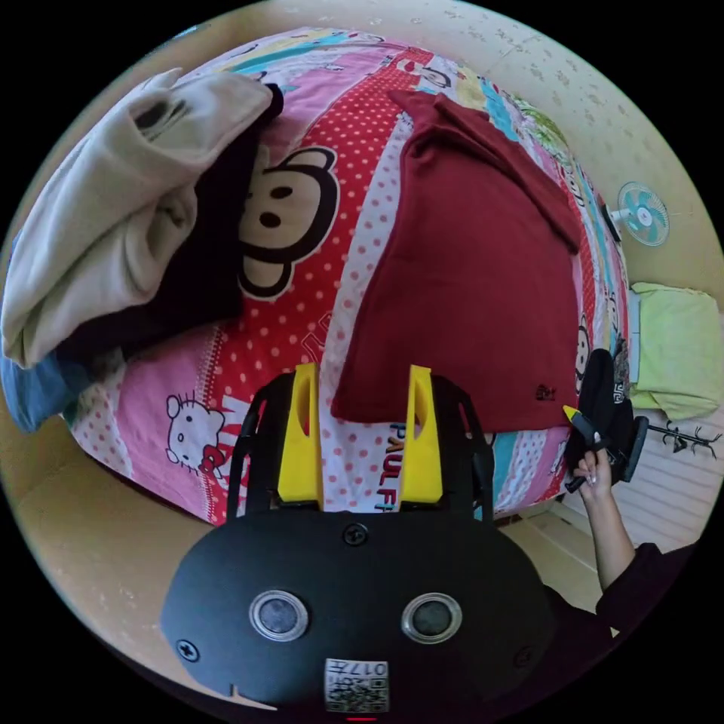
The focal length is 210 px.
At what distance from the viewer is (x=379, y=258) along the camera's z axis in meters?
0.19

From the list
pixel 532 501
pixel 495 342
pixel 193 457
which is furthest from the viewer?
pixel 532 501

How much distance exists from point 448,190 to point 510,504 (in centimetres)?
51.6

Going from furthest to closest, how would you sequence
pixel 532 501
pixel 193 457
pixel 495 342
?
1. pixel 532 501
2. pixel 495 342
3. pixel 193 457

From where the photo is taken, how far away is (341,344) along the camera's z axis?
7.34 inches

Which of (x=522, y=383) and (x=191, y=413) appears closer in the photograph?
(x=191, y=413)

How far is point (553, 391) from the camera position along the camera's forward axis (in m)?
0.27

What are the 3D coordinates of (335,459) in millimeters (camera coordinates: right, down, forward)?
(-29, 84, 187)

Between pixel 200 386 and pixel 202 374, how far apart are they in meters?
0.01

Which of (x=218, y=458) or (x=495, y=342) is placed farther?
(x=495, y=342)

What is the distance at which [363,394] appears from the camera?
7.56 inches

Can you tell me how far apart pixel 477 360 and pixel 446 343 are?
4.9 centimetres

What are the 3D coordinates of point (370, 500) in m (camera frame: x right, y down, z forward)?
(0.004, 0.138, 0.199)

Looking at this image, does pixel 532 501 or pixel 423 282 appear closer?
pixel 423 282

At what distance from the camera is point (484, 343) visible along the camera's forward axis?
0.23 m

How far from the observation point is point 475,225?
208 millimetres

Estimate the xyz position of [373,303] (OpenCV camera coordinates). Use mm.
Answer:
(7, -61, 191)

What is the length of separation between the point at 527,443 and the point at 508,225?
1.130ft

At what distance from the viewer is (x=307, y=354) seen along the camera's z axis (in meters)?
0.18

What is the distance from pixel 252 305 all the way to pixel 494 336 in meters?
0.27

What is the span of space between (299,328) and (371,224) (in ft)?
0.42

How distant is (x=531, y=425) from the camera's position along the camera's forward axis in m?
0.27

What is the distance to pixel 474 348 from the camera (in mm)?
228
